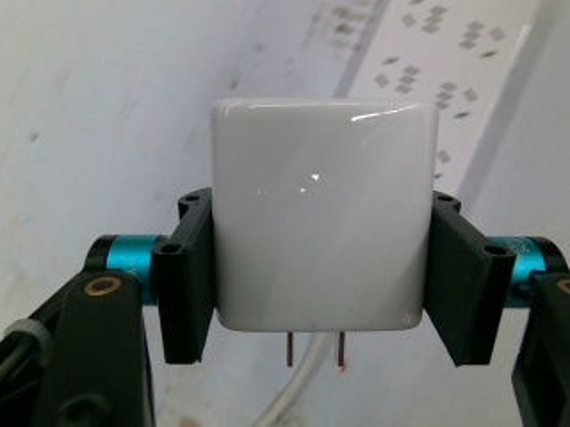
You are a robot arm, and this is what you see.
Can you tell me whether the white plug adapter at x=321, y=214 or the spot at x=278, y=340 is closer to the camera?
I'd say the white plug adapter at x=321, y=214.

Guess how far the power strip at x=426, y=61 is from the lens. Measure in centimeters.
It's about 24.2 centimeters away.

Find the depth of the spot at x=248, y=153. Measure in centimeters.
Around 8.4 centimeters.

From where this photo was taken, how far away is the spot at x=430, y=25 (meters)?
Approximately 0.244 meters.

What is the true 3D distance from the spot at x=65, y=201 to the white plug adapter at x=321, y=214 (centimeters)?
It comes to 24.4 centimeters.

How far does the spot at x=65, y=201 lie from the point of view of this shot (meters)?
That's 0.268 meters.

